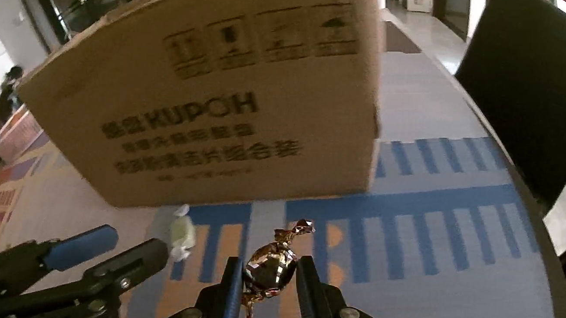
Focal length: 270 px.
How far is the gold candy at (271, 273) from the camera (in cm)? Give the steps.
True size ≈ 2.0 cm
Edge pixels: (250, 257), (286, 285)
Size in the image = √((286 − 250)² + (285 − 257)²) = 46 px
Distance from the camera = focal length × true size ÷ size in the image = 270 × 2.0 ÷ 46 = 11.7 cm
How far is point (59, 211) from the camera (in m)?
0.256
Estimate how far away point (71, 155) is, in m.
0.165
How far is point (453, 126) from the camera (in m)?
0.204
